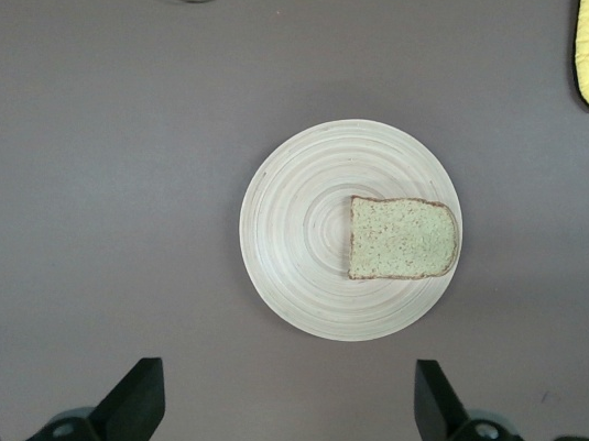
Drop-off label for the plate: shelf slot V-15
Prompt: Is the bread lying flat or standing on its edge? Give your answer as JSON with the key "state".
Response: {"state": "lying flat"}

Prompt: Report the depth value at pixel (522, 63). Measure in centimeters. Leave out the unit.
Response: 59.0

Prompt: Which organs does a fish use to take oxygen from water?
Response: Its gills

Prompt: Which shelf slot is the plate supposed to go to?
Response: The plate should go to shelf slot V-15.

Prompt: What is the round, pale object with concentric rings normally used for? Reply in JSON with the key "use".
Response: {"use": "holding or serving food"}

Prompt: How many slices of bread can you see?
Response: Just one slice

